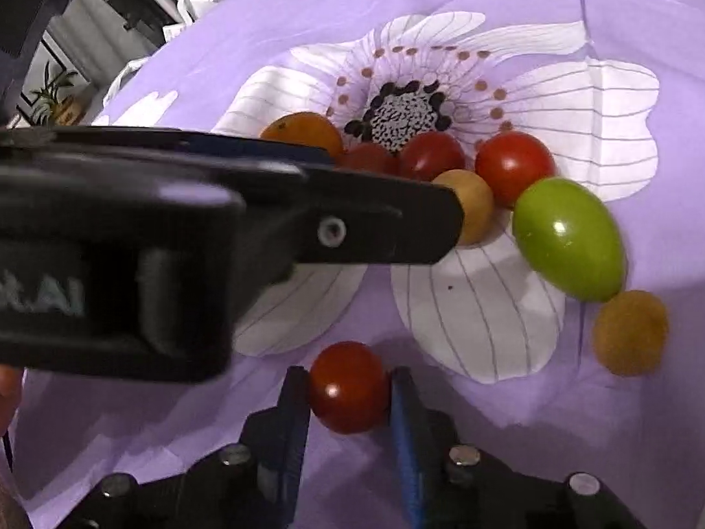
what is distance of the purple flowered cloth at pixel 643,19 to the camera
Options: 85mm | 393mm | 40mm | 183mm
183mm
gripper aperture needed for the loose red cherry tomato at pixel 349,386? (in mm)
23mm.
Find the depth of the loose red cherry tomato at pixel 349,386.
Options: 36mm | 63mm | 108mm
108mm
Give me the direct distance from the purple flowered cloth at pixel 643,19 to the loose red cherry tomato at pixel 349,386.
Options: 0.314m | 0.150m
0.314m
